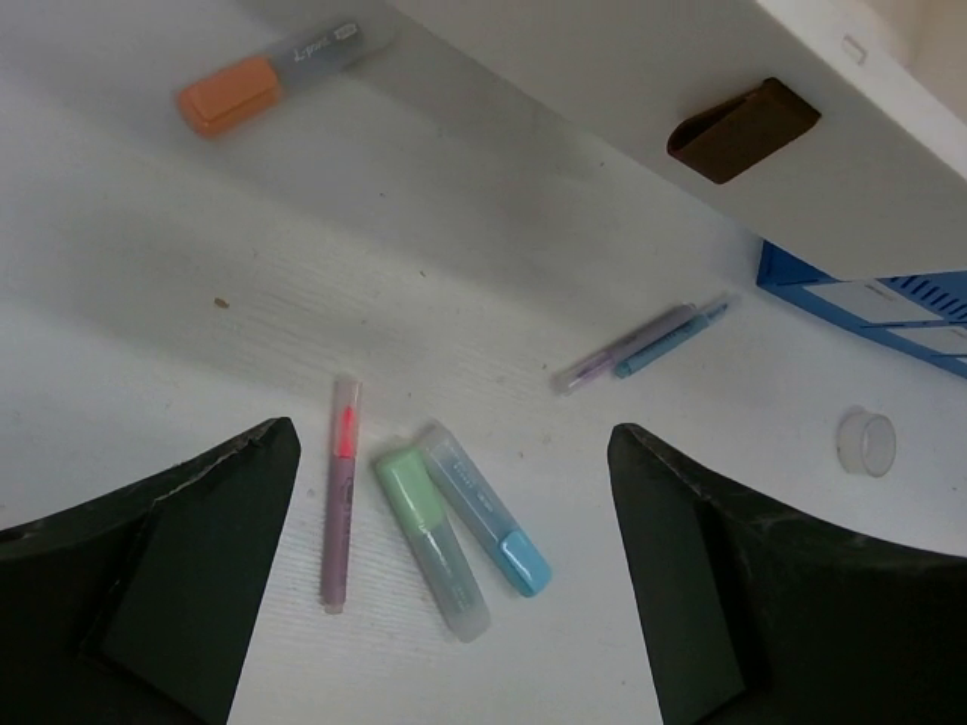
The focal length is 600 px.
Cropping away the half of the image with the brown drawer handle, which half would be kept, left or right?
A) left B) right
A)

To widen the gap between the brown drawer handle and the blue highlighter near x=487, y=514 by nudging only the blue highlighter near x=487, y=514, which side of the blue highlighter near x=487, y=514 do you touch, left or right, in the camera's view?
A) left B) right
B)

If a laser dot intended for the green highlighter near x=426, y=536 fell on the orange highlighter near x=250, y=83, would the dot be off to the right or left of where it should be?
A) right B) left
B)

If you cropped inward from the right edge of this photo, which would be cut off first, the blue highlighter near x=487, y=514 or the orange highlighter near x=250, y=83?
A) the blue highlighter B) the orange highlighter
A)

